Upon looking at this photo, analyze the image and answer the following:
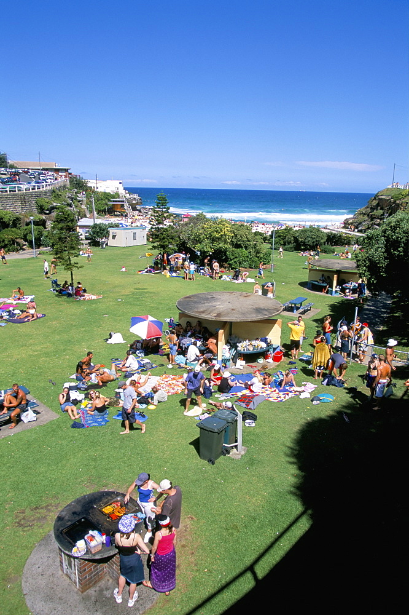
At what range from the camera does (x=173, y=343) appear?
14406mm

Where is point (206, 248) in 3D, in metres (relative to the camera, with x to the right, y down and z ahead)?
(0.12, -4.63, 31.30)

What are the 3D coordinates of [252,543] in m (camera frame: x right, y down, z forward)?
(0.73, 3.61, 6.14)

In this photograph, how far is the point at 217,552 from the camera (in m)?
5.96

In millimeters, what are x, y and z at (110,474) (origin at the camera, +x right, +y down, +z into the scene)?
(-1787, 3181, 7641)

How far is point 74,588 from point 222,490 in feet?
9.50

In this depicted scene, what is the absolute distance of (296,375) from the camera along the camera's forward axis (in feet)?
42.1

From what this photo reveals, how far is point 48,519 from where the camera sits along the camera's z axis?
6.54m

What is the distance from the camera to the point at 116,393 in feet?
36.3

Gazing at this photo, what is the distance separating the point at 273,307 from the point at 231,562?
9625mm

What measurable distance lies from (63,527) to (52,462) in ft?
9.24

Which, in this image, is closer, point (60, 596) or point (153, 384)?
point (60, 596)

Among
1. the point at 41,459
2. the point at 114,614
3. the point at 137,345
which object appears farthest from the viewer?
the point at 137,345

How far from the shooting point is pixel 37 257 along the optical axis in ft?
112

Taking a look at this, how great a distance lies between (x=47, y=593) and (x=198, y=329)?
10.1 metres

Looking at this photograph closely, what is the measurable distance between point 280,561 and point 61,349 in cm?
1096

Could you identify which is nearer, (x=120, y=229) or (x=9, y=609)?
(x=9, y=609)

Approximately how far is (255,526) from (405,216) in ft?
45.7

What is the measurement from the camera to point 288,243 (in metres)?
45.5

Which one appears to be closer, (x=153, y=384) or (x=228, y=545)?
(x=228, y=545)

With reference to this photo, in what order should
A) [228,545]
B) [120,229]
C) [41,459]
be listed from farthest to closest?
[120,229] > [41,459] > [228,545]

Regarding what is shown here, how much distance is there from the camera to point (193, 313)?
44.0ft

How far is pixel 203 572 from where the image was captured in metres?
5.63
